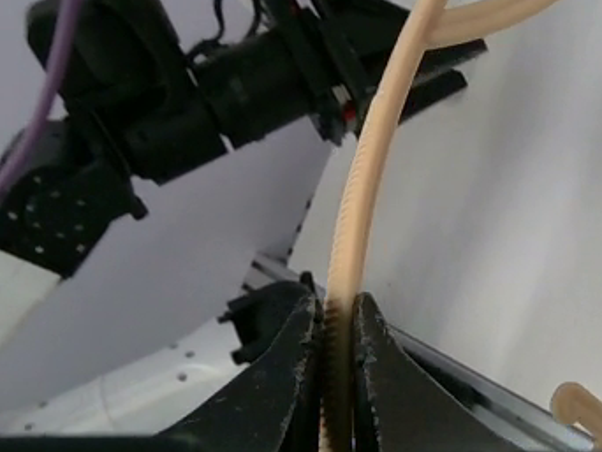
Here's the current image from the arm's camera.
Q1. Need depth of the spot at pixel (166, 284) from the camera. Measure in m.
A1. ~0.825 m

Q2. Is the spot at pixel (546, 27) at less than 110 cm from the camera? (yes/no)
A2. yes

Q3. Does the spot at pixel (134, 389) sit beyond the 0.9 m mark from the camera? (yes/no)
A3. no

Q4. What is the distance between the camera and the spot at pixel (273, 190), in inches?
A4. ~33.8 in

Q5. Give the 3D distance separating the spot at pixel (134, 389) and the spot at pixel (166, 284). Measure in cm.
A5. ~33.5 cm

